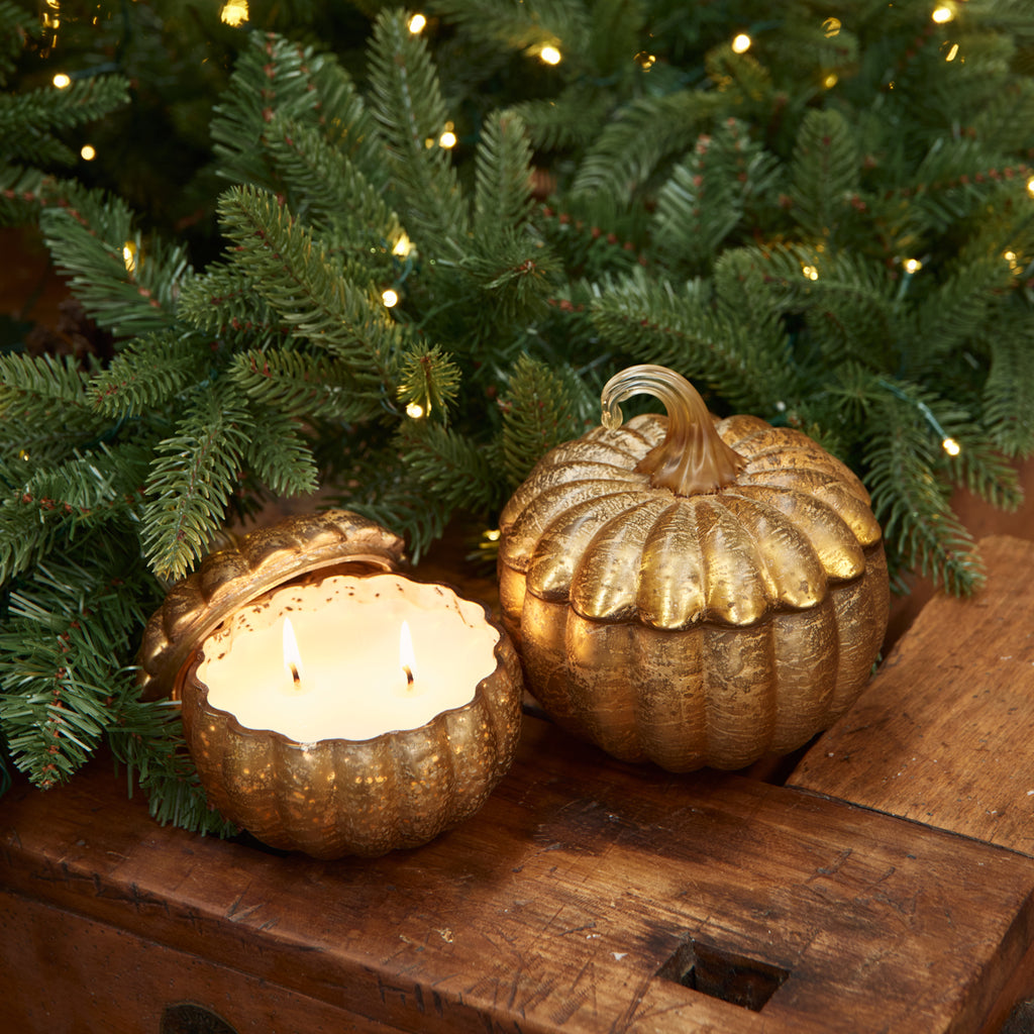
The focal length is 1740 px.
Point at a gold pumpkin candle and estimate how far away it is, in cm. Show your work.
Location: (691, 584)
Edge pixels: (520, 487), (867, 680)
Size in the image = √((867 − 520)² + (680 − 487)²) = 397 px
Actual size ≈ 16.0 cm
Depth = focal length × actual size / size in the image = 1740 × 16.0 / 397 = 70.1 cm
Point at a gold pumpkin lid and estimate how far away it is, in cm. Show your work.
Location: (686, 515)
Edge pixels: (503, 512), (877, 524)
Size in the image = √((877 − 503)² + (524 − 512)²) = 374 px
Actual size ≈ 15.3 cm
Depth = focal length × actual size / size in the image = 1740 × 15.3 / 374 = 71.2 cm
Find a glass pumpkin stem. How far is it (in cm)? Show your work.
Location: (684, 436)
Edge pixels: (623, 371), (721, 487)
Size in the image = √((721 − 623)² + (487 − 371)²) = 152 px
Actual size ≈ 6.3 cm
Depth = focal length × actual size / size in the image = 1740 × 6.3 / 152 = 72.1 cm
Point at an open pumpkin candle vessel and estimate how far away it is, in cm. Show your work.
Location: (336, 691)
Edge pixels: (172, 592), (494, 784)
Size in the image = √((494 − 172)² + (784 − 592)²) = 375 px
Actual size ≈ 15.4 cm
Depth = focal length × actual size / size in the image = 1740 × 15.4 / 375 = 71.5 cm
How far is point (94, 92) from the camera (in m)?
0.88
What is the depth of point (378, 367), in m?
0.78
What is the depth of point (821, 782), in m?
0.72
